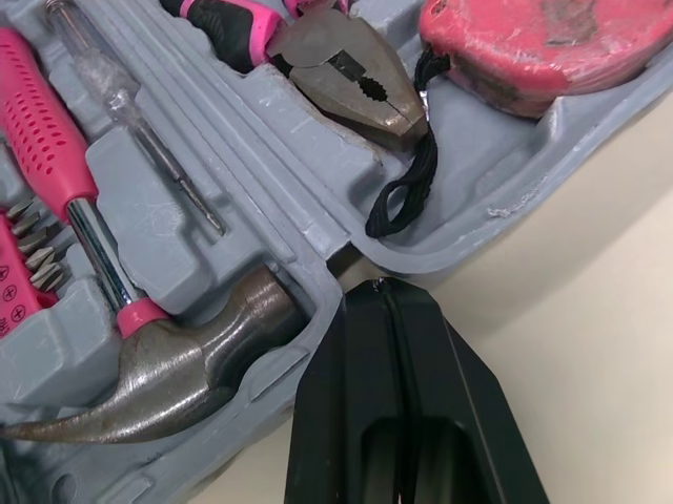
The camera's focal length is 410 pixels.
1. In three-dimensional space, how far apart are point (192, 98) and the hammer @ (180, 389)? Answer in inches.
3.3 in.
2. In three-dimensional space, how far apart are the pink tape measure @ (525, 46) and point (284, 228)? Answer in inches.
2.9 in.
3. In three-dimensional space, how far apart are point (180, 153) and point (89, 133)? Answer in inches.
1.7 in.
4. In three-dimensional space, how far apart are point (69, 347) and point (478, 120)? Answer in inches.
4.8 in.
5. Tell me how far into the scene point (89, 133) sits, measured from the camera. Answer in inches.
5.5 in.
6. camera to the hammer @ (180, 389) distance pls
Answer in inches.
3.7 in.
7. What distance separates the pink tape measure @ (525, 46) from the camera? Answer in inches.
3.9 in.
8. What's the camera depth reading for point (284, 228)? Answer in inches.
4.0 in.
